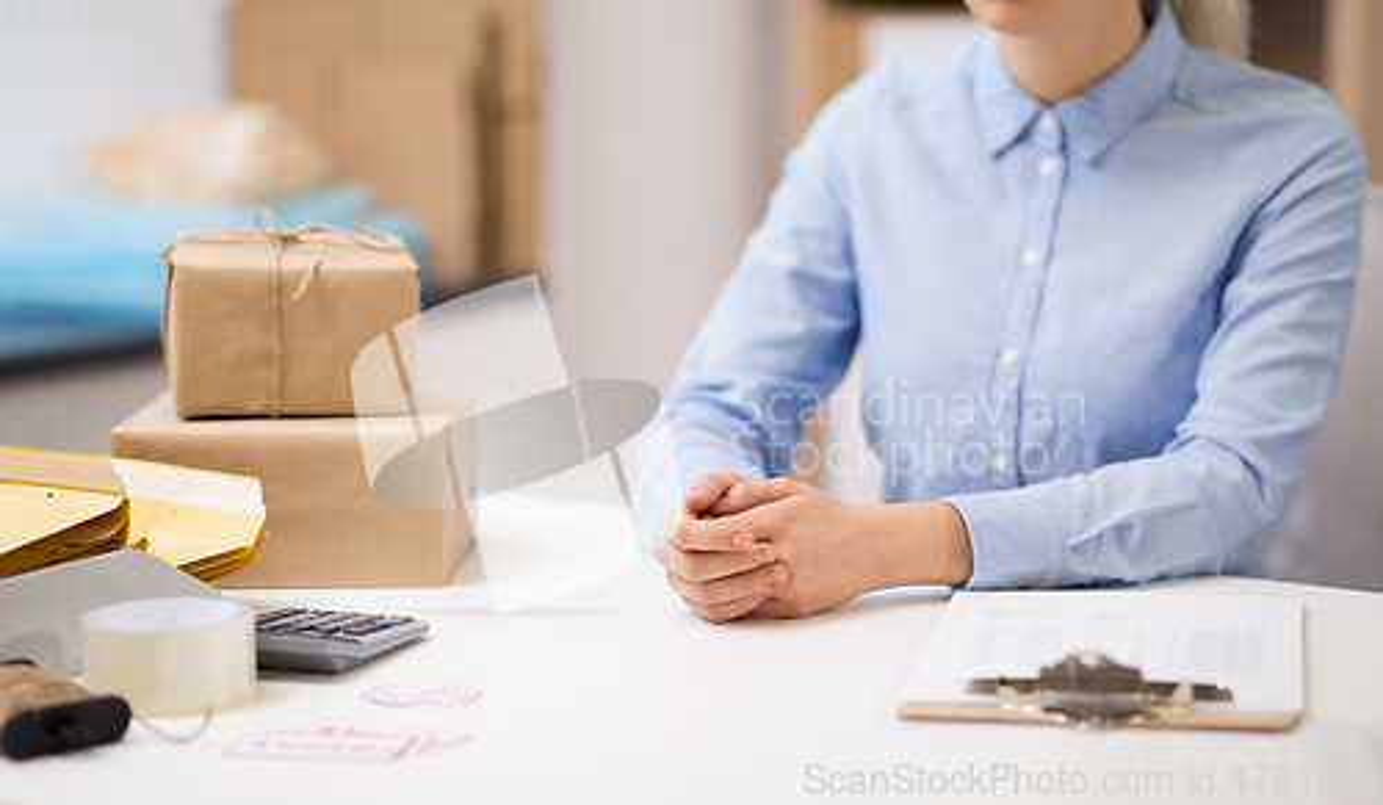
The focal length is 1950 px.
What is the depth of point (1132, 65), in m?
1.71
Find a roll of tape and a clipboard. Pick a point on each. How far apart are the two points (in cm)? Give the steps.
Roll of tape: pixel (170, 654), depth ≈ 115.9 cm
Clipboard: pixel (1113, 662), depth ≈ 119.4 cm
Offset in the image plane ≈ 56.9 cm
Depth offset = 119.4 - 115.9 = 3.5 cm
Total distance = sqrt(offset in the image plane^2 + depth offset^2) = sqrt(56.9^2 + 3.5^2) = 57.0 cm
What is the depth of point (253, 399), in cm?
147.7
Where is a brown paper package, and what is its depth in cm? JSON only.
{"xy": [311, 499], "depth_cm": 145.1}
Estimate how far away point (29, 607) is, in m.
1.23
